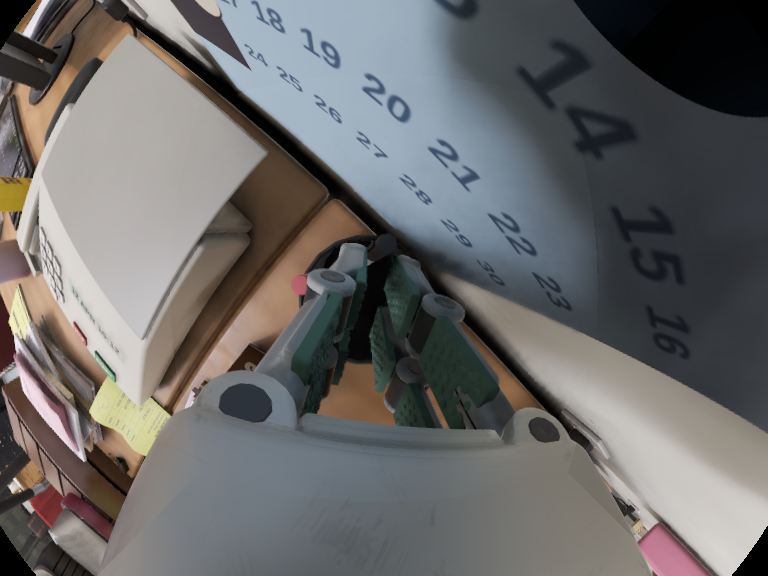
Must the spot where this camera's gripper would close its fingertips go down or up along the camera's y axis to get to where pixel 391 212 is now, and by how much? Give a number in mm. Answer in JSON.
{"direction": "up", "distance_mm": 41}

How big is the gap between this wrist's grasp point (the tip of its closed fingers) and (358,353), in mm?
57

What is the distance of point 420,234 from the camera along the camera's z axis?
9.8 centimetres

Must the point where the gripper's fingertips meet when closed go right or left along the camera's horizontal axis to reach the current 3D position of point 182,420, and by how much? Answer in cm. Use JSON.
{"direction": "left", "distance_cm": 2.0}

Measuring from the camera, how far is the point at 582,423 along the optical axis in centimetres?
25.9

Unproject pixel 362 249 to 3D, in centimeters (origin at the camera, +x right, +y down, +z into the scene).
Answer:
(-1.0, -1.8, 12.4)

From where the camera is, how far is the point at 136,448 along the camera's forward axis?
0.227 m

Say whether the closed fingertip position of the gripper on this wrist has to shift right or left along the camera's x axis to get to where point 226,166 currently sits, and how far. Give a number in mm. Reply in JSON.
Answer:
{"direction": "left", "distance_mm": 90}

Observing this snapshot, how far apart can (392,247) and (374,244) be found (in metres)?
0.011

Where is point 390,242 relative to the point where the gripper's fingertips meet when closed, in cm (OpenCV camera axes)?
(1.0, -3.1, -0.9)

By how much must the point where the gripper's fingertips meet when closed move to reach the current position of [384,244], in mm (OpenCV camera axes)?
(7, -30, -9)

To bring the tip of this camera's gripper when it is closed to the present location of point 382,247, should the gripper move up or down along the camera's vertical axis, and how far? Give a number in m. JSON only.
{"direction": "up", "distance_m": 0.029}

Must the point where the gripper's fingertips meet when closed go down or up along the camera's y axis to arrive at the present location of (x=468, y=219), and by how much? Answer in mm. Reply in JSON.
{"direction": "up", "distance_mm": 24}

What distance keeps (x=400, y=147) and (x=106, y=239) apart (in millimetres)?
231

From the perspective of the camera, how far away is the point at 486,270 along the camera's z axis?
6.8 centimetres

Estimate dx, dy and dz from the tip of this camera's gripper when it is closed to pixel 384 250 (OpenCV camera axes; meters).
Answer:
(0.007, -0.027, -0.009)

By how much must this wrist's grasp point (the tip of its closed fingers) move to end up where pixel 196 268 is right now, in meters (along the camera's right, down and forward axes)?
(-0.124, -0.024, 0.030)

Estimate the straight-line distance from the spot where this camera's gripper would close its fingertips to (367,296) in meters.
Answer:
0.137

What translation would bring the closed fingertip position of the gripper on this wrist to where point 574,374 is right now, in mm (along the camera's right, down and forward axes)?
(136, 48, 19)

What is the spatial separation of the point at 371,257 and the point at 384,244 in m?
0.035
